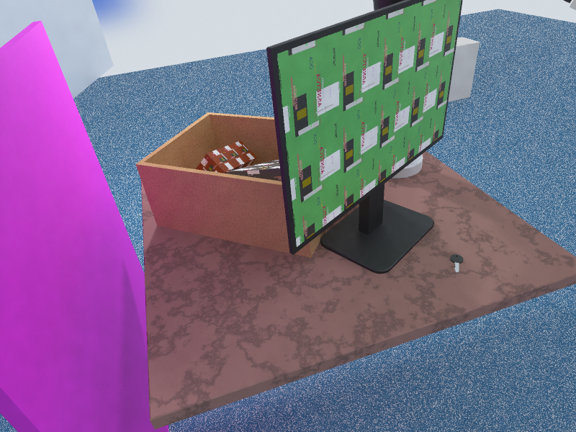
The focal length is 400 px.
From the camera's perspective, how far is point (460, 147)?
256.9cm

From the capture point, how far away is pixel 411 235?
2.815 feet

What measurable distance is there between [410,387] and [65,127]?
4.108 ft

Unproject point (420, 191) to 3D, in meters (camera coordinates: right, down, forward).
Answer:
(0.330, -0.062, 1.007)

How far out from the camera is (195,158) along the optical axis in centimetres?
106.8

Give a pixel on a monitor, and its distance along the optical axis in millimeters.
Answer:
(361,124), 680 millimeters

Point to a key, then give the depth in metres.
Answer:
(456, 261), 0.791 metres

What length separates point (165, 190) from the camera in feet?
2.95

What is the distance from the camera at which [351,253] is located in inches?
32.62

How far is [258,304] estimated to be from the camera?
2.462 feet

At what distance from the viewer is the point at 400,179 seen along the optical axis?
3.474 ft

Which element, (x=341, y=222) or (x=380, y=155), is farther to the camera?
(x=341, y=222)

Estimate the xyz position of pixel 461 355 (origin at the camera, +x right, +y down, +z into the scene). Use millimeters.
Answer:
(592, 474, 1377)

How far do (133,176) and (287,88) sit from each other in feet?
7.73

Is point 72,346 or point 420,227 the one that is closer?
point 72,346

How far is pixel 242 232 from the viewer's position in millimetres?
881

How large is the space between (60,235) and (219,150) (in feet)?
1.27

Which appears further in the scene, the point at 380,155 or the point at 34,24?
the point at 34,24

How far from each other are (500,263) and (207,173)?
0.60 meters
